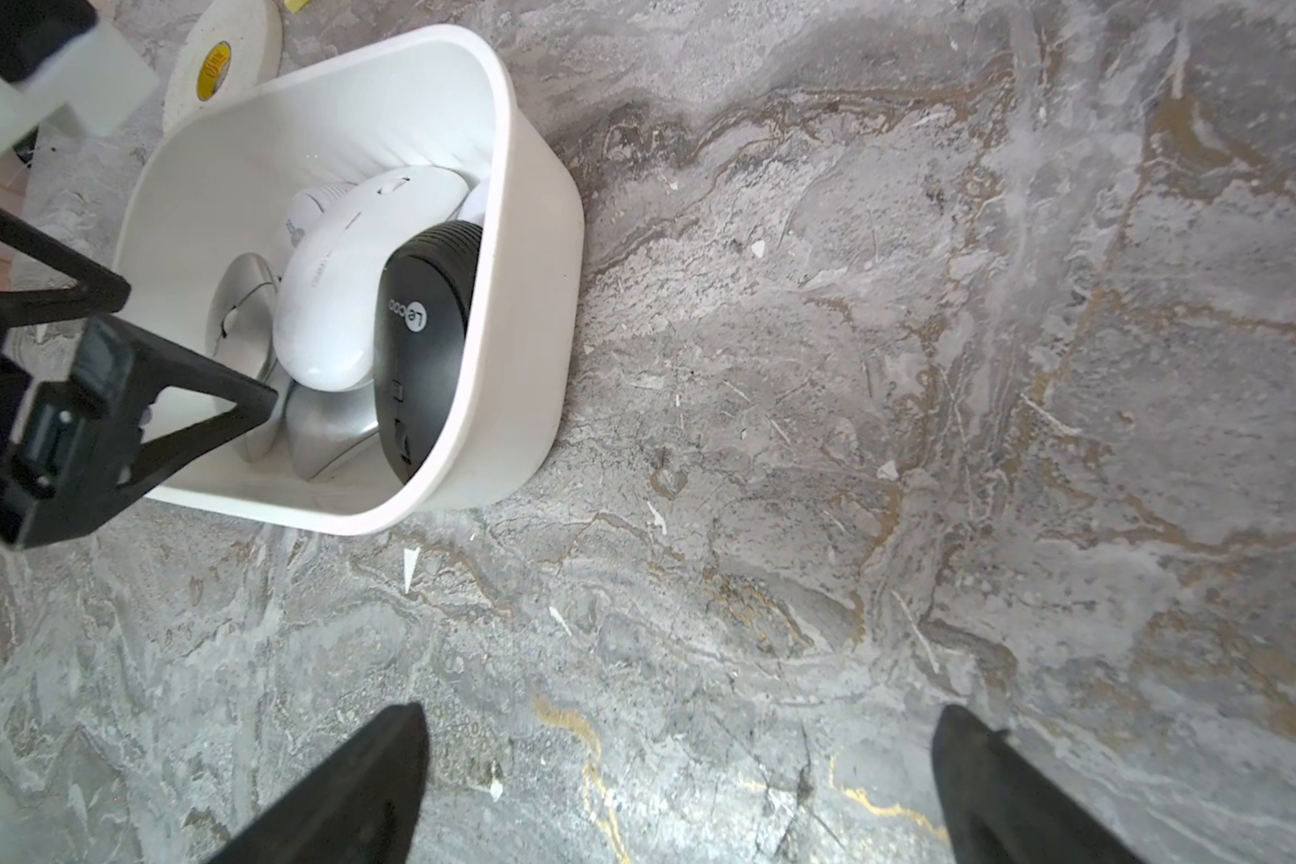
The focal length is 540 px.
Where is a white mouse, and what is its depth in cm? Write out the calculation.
Position in the image: (324, 320)
Edges: (297, 380), (409, 167)
Size in pixels = √((409 − 297)² + (380 − 167)²) = 241 px
Physical size ≈ 10.1 cm
Distance from the camera = focal length × physical size / size in pixels = 540 × 10.1 / 241 = 22.6 cm
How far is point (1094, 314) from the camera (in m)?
0.155
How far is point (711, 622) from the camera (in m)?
0.186
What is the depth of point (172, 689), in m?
0.303
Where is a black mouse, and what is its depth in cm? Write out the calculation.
Position in the image: (431, 270)
Edges: (396, 473), (436, 225)
Size in pixels = √((436 − 396)² + (473 − 225)²) = 251 px
Physical size ≈ 8.7 cm
Distance from the camera = focal length × physical size / size in pixels = 540 × 8.7 / 251 = 18.7 cm
